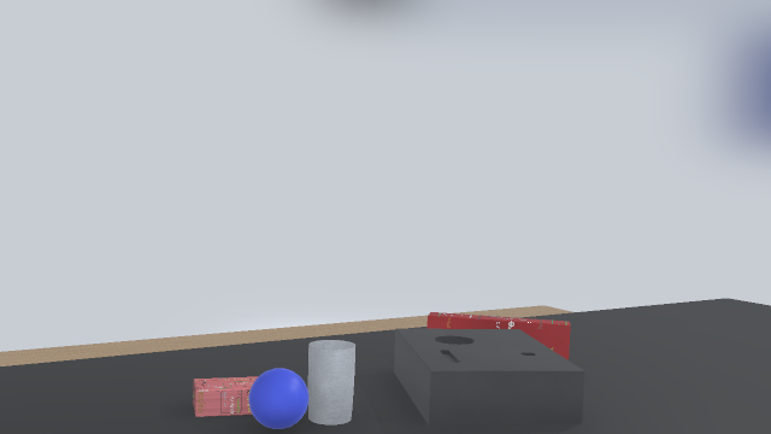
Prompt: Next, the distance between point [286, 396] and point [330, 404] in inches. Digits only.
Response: 2

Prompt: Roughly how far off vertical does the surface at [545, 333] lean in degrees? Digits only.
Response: 0

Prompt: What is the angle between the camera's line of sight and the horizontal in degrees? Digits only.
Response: 4

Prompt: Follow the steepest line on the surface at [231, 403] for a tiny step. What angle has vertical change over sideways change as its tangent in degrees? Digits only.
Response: 90

